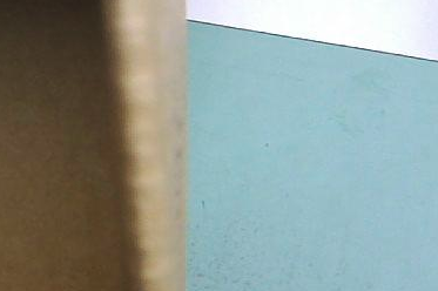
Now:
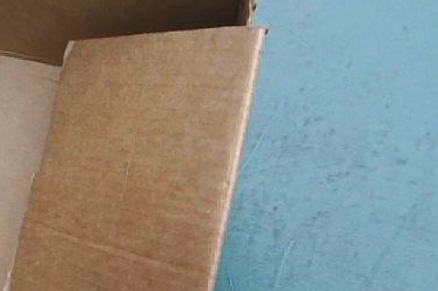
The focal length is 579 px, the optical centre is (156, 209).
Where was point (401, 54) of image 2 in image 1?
[199, 217]
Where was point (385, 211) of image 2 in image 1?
out of view
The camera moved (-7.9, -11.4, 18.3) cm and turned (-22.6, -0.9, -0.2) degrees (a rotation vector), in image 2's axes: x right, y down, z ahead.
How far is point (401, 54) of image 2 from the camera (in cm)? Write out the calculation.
Same point in image 1: (199, 217)
Lens distortion: small
With the camera's turn undone = (199, 217) rotated by (22.6, 0.9, 0.2) degrees = (212, -23)
Shift in x = 212 - 401 = -189 px
Pixels from centre = 212 - 156 = 56 px
Depth = (focal length × move right - pixels from centre × move ahead) / shift = (579 × (-7.9) - 56 × 18.3) / (-189) = (-4574.1 - 1024.8) / (-189) = -5598.9 / (-189) = 29.6 cm
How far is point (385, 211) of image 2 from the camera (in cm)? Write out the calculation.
Same point in image 1: out of view, so can't triangulate
Depth ≈ 29.3 cm
